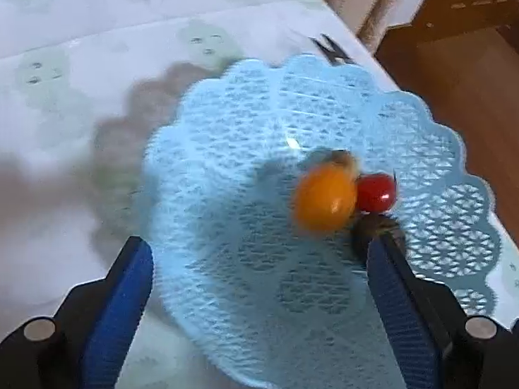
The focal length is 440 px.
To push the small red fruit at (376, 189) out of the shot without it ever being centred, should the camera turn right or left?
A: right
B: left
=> B
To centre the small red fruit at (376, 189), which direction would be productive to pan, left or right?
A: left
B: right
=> B
